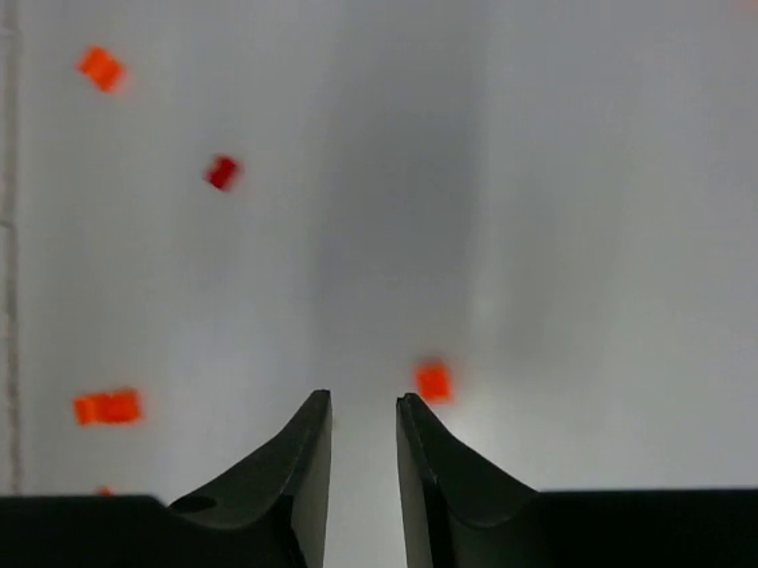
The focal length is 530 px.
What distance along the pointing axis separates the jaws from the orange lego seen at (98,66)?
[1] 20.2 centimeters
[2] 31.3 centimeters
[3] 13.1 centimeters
1
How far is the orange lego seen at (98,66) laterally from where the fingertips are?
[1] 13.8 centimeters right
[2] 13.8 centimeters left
2
